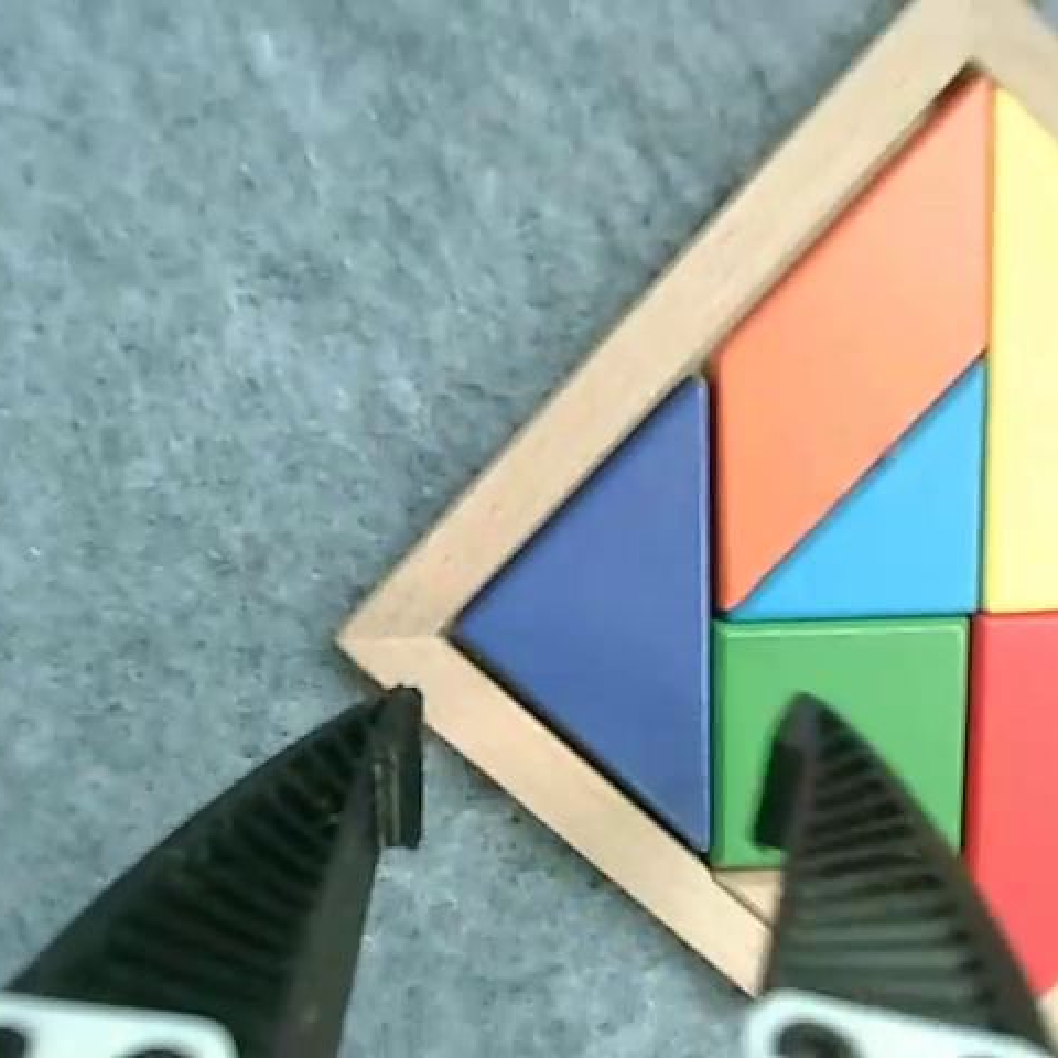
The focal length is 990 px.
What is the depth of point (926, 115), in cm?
12.9
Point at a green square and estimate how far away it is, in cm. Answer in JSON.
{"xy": [891, 677], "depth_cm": 13.6}
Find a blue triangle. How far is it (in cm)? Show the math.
Location: (895, 552)
Edge pixels: (855, 488), (977, 607)
Span in pixels = √((977 − 855)² + (607 − 488)²) = 170 px
True span ≈ 2.3 cm
Distance from the camera = focal length × true span / span in pixels = 990 × 2.3 / 170 = 13.4 cm
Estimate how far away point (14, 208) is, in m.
0.13
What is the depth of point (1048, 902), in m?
0.14
